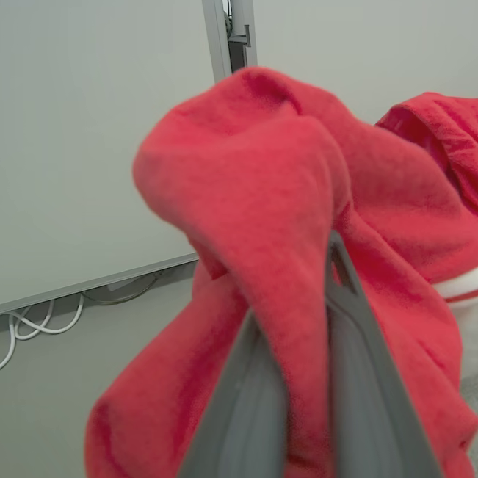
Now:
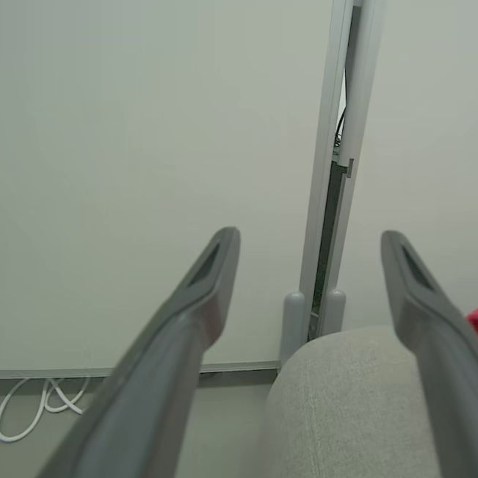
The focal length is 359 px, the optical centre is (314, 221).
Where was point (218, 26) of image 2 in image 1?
out of view
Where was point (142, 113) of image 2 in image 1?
[4, 10]
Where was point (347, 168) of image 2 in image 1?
[245, 37]
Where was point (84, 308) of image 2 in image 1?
[18, 235]
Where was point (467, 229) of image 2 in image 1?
[377, 84]
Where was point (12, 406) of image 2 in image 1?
out of view
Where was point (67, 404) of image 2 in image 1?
[37, 329]
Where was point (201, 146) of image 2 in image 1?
[81, 36]
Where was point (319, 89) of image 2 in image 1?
out of view
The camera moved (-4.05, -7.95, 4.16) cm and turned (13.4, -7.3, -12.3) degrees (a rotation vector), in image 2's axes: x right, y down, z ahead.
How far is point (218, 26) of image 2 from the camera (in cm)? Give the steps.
Match in image 1: out of view, so can't triangulate
Depth by eye ~ 49.3 cm
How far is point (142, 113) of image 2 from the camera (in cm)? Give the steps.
Match in image 1: (4, 10)
Lens distortion: too large to triangulate
Depth by eye ~ 51.4 cm
